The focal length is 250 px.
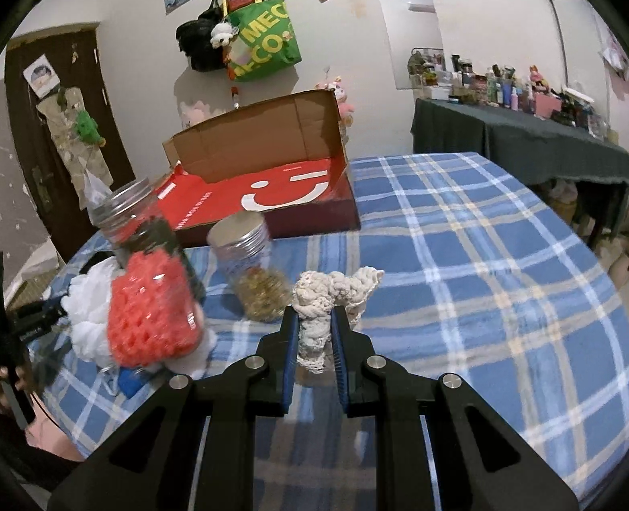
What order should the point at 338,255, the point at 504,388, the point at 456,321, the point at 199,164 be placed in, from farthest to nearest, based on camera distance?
the point at 199,164
the point at 338,255
the point at 456,321
the point at 504,388

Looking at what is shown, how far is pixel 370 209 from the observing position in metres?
0.283

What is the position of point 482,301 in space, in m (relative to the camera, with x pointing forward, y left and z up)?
(0.146, -0.120, -0.033)

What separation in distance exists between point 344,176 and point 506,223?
7.34 inches

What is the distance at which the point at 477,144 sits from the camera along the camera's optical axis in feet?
1.841

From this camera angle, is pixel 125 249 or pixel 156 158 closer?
pixel 125 249

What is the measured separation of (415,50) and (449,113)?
1.726 feet

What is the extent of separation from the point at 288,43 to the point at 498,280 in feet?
3.684

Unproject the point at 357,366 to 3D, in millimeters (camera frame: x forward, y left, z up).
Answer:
(73, -14, -36)

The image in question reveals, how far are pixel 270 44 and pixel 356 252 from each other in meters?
1.045

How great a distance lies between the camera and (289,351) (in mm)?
81

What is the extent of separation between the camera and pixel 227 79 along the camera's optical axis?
100.3 cm

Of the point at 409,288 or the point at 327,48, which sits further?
the point at 327,48

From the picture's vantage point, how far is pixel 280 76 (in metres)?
0.999

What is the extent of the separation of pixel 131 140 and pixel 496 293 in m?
1.909

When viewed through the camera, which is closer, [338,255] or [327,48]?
[338,255]

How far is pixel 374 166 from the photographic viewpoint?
0.396 meters

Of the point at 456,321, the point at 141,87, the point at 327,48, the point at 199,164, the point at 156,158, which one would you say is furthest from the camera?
the point at 156,158

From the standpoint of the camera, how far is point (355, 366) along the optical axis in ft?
0.240

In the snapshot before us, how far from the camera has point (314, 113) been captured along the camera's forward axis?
15.83 inches

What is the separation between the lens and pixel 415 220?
9.86 inches

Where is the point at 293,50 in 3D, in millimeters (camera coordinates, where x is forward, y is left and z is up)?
(799, 92, 888)

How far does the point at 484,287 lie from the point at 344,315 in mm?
127
